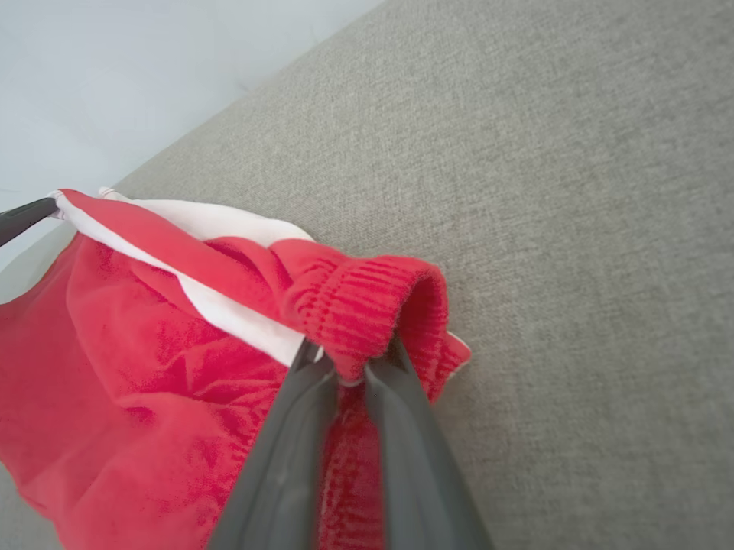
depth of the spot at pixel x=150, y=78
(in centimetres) 39.3
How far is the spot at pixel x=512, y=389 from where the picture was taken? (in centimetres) 9.4
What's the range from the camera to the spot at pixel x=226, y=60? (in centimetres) 38.0
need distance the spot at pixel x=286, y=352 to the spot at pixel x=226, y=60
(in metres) 0.383
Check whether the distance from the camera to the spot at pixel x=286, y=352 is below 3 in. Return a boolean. false
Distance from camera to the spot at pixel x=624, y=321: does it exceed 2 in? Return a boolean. true
